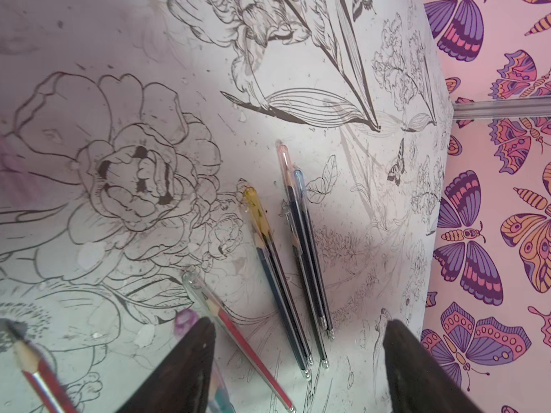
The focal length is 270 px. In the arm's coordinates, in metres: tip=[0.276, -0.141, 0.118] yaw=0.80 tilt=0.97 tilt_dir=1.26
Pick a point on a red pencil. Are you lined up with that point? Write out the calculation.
Red pencil: pixel (36, 371)
Where the gripper would land if lowered straight down: (155, 260)
Error right in the image: about -0.053 m
Error up in the image: about -0.031 m
Image right, in the arm's axes = (cos(yaw), sin(yaw)) = (cos(0.80), sin(0.80)) = (0.697, 0.717)
Image up, in the arm's axes = (-sin(yaw), cos(yaw)) = (-0.717, 0.697)
Move = error right * image right + error up * image up = -0.053 * (0.697, 0.717) + (-0.031) * (-0.717, 0.697) = (-0.015, -0.060) m
Target = tip + move = (0.276, -0.141) + (-0.015, -0.060) = (0.261, -0.201) m
Length of the move = sqrt((-0.015)^2 + (-0.060)^2) = 0.062 m
Lined up (within 0.02 m)? 0.062 >= 0.02, so no
